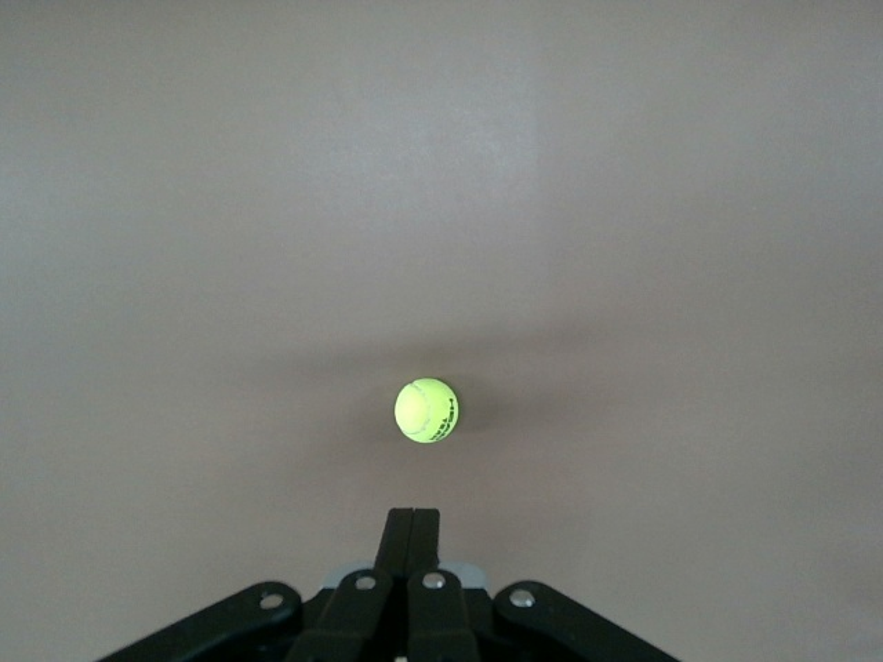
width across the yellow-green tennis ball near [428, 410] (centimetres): 6.4
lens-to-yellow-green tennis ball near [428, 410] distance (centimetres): 53.3
